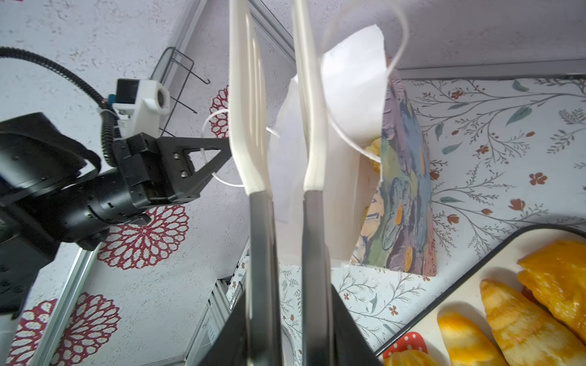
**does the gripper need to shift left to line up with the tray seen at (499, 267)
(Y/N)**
N

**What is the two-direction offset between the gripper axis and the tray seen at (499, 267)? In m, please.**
0.27 m to the right, 0.13 m down

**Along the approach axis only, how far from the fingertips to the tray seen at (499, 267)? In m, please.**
about 0.13 m

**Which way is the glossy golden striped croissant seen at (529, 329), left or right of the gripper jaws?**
right

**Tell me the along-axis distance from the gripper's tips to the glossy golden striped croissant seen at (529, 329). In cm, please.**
about 7 cm

